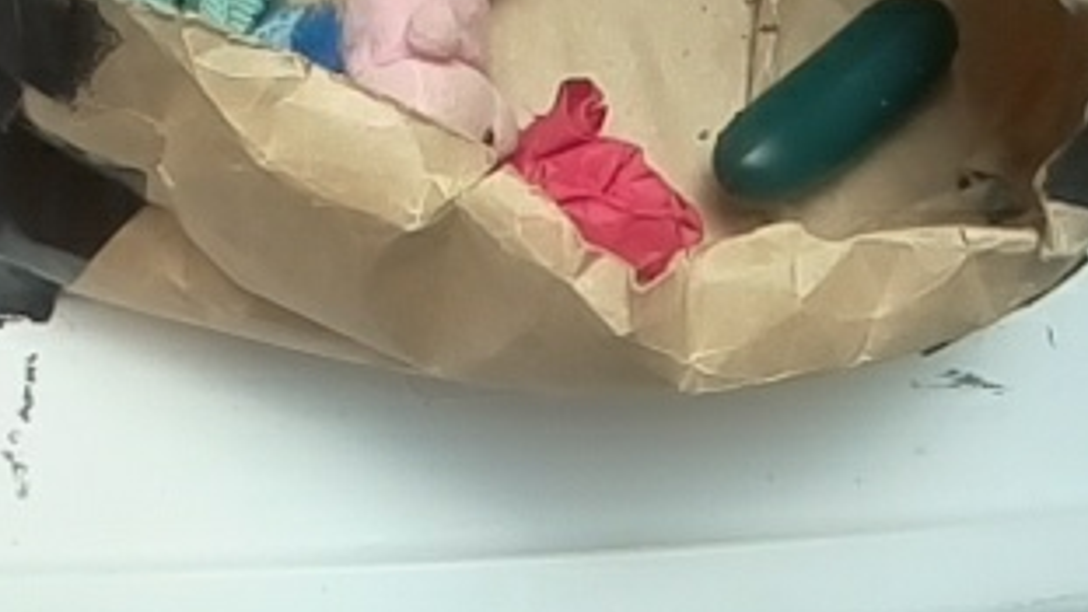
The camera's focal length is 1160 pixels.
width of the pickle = 0.027 m
